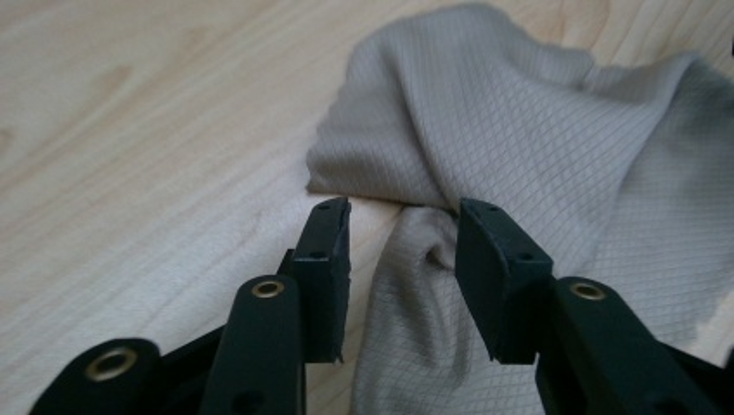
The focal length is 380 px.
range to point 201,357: 6.4 cm
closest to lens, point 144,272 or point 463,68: Point 144,272
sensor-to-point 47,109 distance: 14.9 cm
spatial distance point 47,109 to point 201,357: 14.5 cm
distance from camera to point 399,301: 12.9 cm
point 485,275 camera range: 7.8 cm
